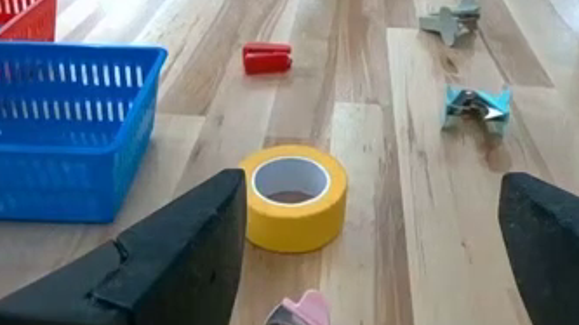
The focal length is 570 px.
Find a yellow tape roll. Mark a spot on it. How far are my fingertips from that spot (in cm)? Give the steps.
Where the fingertips would meet: pixel (377, 208), depth ≈ 11.0 cm
Yellow tape roll: pixel (296, 179), depth ≈ 32.1 cm
Forward = object depth - fingertip depth = 32.1 - 11.0 = 21.1 cm
Right of the fingertips ≈ -2.7 cm
Down from the fingertips ≈ 2.1 cm
Straight-line distance = sqrt(forward^2 + right^2 + down^2) = sqrt(21.1^2 + (-2.7)^2 + 2.1^2) = 21.4 cm
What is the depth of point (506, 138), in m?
0.40
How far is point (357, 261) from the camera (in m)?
0.29
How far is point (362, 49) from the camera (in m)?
0.51
